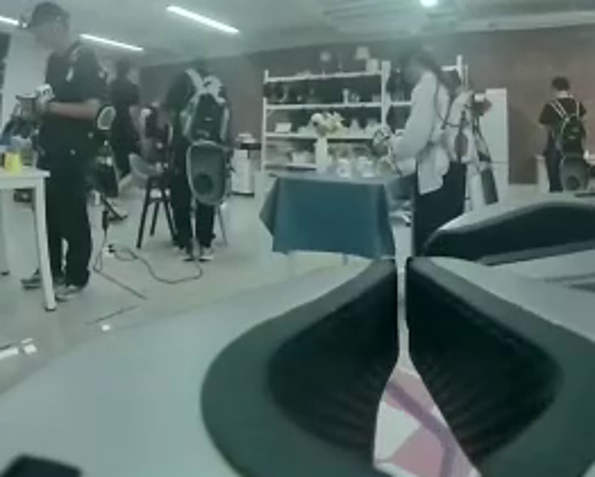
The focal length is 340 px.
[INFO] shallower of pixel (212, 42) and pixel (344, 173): pixel (344, 173)
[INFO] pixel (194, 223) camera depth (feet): 9.2
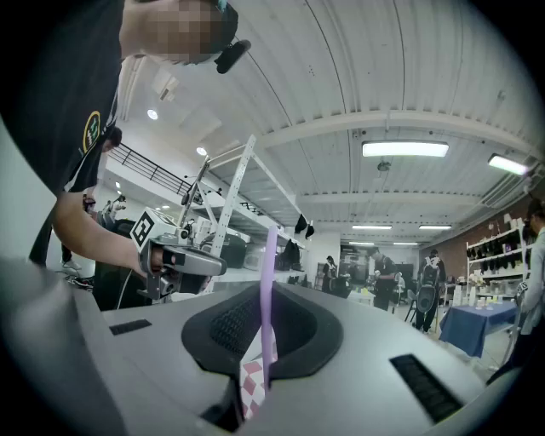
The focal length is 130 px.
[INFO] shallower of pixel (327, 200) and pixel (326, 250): pixel (327, 200)
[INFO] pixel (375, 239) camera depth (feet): 16.6
